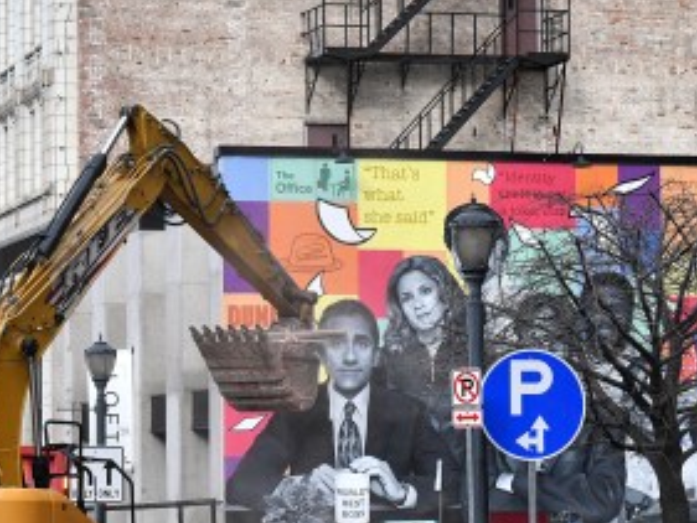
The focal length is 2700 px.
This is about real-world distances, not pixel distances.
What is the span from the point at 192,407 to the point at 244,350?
19.3m

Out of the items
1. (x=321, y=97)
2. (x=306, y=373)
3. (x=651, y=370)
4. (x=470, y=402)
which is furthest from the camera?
(x=321, y=97)

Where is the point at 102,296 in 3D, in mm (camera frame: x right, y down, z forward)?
(-5210, 737, 57204)

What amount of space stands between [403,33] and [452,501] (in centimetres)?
1389

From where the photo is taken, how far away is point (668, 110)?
63745 mm

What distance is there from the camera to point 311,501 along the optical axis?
51687 millimetres

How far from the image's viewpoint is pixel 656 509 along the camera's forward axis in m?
53.2

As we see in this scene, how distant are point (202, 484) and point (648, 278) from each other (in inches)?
563

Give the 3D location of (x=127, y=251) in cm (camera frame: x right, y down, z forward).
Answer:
(-453, -20, 5530)

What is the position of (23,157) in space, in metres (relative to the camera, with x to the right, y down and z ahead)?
(-7.75, -2.48, 64.21)

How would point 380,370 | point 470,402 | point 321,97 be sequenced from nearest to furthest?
point 470,402 < point 380,370 < point 321,97

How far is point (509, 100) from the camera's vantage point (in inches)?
2457

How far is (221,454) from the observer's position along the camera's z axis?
5164 centimetres

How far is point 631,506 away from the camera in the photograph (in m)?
53.0

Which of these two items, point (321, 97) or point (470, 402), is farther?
point (321, 97)

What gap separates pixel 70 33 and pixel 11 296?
34501mm

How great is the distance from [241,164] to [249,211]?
3.05 ft

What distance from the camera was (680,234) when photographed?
4330 cm

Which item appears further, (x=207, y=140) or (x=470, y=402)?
(x=207, y=140)

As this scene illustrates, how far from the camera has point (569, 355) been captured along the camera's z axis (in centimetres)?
4094

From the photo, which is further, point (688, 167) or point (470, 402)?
point (688, 167)

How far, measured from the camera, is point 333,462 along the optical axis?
5181 cm

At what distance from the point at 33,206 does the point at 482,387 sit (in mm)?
42653
